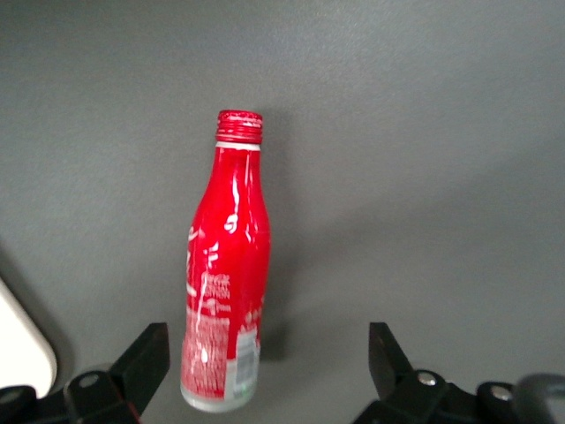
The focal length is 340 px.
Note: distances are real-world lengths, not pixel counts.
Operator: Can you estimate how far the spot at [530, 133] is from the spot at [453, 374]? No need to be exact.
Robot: 189 millimetres
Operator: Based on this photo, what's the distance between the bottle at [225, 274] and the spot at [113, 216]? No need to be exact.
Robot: 103 millimetres
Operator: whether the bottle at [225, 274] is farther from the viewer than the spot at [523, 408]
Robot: yes
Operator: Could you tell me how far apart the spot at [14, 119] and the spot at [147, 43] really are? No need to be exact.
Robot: 105 millimetres
